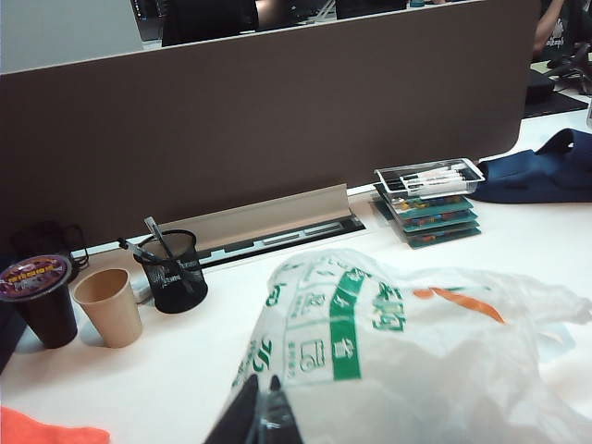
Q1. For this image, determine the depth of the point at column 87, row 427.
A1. 0.469 meters

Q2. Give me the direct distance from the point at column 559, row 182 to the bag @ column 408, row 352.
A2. 0.615 meters

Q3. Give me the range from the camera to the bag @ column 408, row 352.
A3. 0.321 meters

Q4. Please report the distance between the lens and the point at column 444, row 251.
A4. 0.704 meters

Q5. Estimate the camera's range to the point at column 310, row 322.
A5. 0.358 meters

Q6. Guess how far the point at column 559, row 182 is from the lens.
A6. 0.768 meters

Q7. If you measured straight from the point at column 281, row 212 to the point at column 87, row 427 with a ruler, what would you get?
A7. 0.478 meters

